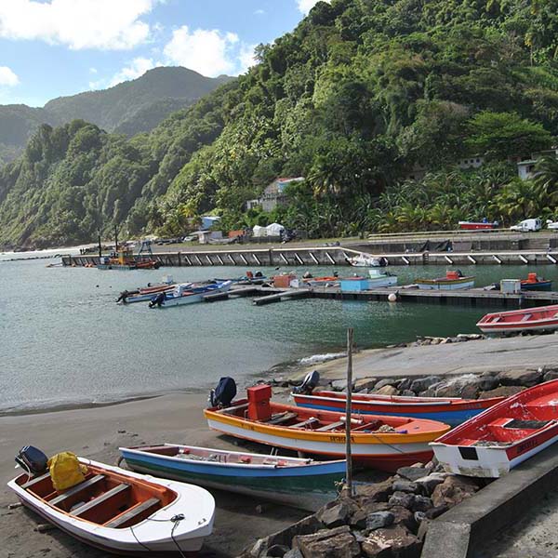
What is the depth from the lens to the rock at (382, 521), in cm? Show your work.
Opposite edges: (366, 523), (394, 516)
Physical size parallel to the image plane ≈ 36.7 cm
Apparent size = √((394 − 366)² + (523 − 516)²) = 29 px
Focal length ≈ 600 px
Depth = focal length × physical size ÷ apparent size = 600 × 36.7 ÷ 29 = 759.3 cm
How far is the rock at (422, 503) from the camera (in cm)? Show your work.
Opposite edges: (412, 503), (432, 503)
Physical size parallel to the image plane ≈ 26.3 cm
Apparent size = 432 − 412 = 20 px
Depth = focal length × physical size ÷ apparent size = 600 × 26.3 ÷ 20 = 789.0 cm
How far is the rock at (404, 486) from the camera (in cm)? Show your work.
Opposite edges: (392, 484), (417, 488)
Physical size parallel to the image plane ≈ 36.2 cm
Apparent size = √((417 − 392)² + (488 − 484)²) = 25 px
Depth = focal length × physical size ÷ apparent size = 600 × 36.2 ÷ 25 = 868.8 cm
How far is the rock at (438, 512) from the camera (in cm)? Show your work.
Opposite edges: (426, 517), (448, 505)
Physical size parallel to the image plane ≈ 31.5 cm
Apparent size = √((448 − 426)² + (517 − 505)²) = 25 px
Depth = focal length × physical size ÷ apparent size = 600 × 31.5 ÷ 25 = 756.0 cm
